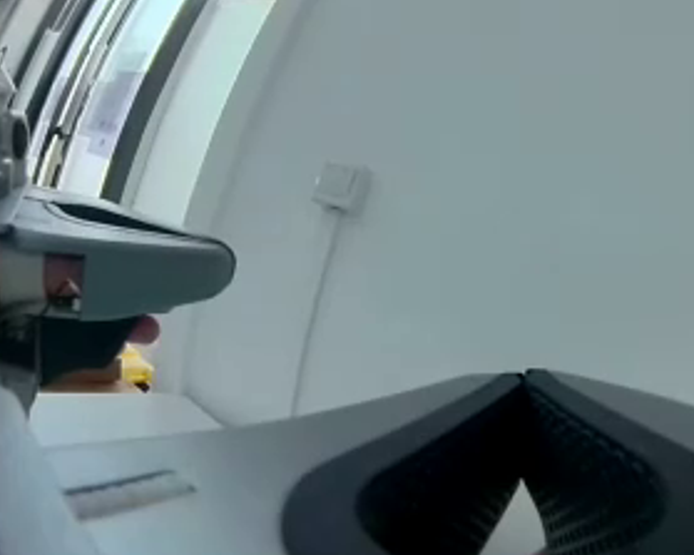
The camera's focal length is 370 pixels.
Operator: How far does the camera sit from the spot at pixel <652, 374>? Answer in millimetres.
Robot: ~430 mm
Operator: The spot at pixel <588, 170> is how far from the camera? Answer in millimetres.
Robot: ~481 mm
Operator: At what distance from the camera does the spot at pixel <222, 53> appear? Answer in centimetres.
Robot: ~149 cm
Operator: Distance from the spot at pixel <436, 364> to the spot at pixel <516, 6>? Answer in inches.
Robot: ~27 in
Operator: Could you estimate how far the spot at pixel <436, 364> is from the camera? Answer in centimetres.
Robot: ~61 cm
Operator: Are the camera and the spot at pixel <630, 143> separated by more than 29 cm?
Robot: yes
